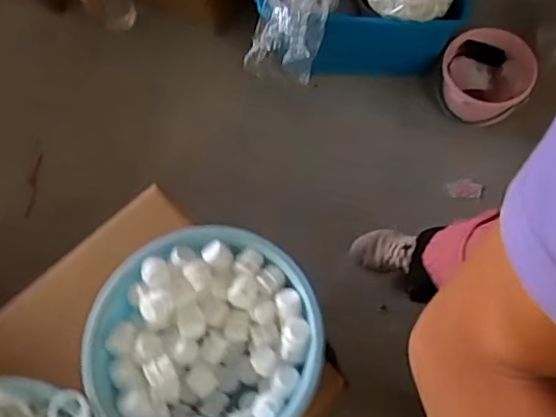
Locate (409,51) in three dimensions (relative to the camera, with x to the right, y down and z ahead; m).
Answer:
(0.354, -0.423, 1.580)

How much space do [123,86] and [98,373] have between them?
1.240 m

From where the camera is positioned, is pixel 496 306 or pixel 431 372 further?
pixel 431 372

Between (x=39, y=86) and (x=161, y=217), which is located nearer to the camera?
(x=161, y=217)

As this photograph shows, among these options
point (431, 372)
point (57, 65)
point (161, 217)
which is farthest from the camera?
point (57, 65)

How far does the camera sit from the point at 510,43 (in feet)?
5.264

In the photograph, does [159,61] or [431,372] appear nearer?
[431,372]

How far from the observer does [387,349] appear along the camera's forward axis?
1315 millimetres

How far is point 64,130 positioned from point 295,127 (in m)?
0.758

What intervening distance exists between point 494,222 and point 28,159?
5.357 feet

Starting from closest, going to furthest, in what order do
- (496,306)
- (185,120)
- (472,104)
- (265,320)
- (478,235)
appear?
(496,306) < (478,235) < (265,320) < (472,104) < (185,120)

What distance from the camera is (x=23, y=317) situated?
1168mm

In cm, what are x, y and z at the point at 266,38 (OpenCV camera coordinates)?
(-2.6, -37.7, 132.4)

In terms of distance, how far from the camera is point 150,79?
78.47 inches

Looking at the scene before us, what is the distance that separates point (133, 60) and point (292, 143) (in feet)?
1.999

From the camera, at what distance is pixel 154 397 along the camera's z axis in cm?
99.0

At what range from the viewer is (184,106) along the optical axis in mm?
2077

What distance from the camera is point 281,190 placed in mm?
2287

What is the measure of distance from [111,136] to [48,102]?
0.731ft

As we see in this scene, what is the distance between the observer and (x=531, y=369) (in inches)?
10.24

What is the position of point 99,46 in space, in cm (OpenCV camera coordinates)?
(-55.1, -50.4, 188.8)

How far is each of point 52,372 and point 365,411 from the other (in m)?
0.619

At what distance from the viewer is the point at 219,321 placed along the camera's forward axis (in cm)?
103.0
